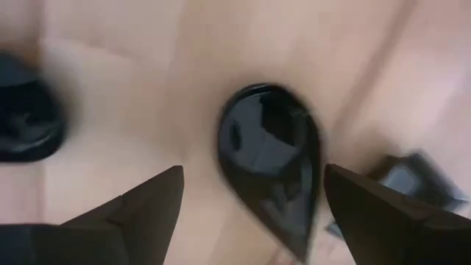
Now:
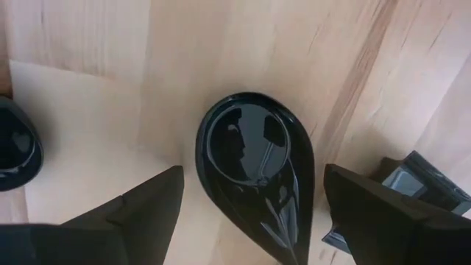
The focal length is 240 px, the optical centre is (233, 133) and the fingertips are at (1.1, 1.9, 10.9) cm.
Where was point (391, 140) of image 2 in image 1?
[394, 139]
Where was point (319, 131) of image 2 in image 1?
[330, 126]
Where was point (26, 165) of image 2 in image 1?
[48, 139]
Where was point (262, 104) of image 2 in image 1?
[279, 96]
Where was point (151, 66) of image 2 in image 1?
[176, 52]
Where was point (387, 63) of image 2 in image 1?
[398, 64]
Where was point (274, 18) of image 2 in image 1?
[300, 14]
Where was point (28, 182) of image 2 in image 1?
[50, 157]
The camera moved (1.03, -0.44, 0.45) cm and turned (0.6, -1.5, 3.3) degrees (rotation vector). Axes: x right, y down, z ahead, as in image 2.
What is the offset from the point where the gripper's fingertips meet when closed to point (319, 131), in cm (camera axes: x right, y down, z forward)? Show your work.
Match in image 1: (330, 126)
Lens distortion: small
With the camera's turn undone = (330, 126) rotated by (-0.6, 1.5, -3.3) degrees = (337, 123)
Parallax in x = 337 - 319 = 18 px
Pixels from centre = 337 - 233 = 104 px
Depth = (focal length * move right - pixels from centre * move ahead) / parallax = (240 * 1.03 - 104 * 0.45) / 18 = (247.2 - 46.8) / 18 = 200.4 / 18 = 11.1 cm
Right of the camera = (x - centre x) * depth / focal length = (319 - 233) * 11.1 / 240 = 4.0 cm
Down from the camera = (y - centre y) * depth / focal length = (131 - 133) * 11.1 / 240 = -0.1 cm
Offset = (right, down, depth) - fingertips = (4.0, -0.1, 11.1) - (1.1, 1.9, 10.9) = (2.9, -2.0, 0.2) cm
Between the fingers? maybe
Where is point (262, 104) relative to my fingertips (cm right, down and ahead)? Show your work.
Match in image 1: (279, 96)
Lens distortion: small
With the camera's turn undone = (279, 96) rotated by (-0.6, 1.5, -3.3) degrees = (283, 96)
Parallax in x = 283 - 262 = 21 px
Pixels from centre = 283 - 233 = 50 px
Depth = (focal length * move right - pixels from centre * move ahead) / parallax = (240 * 1.03 - 50 * 0.45) / 21 = (247.2 - 22.5) / 21 = 224.7 / 21 = 10.7 cm
Right of the camera = (x - centre x) * depth / focal length = (262 - 233) * 10.7 / 240 = 1.3 cm
Down from the camera = (y - centre y) * depth / focal length = (104 - 133) * 10.7 / 240 = -1.3 cm
Offset = (right, down, depth) - fingertips = (1.3, -1.3, 10.7) - (1.1, 1.9, 10.9) = (0.2, -3.2, -0.2) cm
Between the fingers? no
